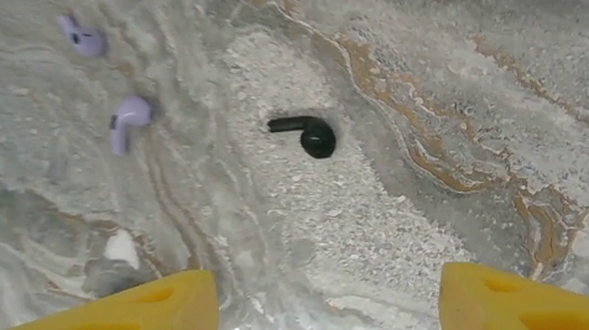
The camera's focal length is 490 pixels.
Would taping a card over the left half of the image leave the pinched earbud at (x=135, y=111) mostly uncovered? No
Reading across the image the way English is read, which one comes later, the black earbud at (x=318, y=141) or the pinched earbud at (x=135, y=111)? The black earbud
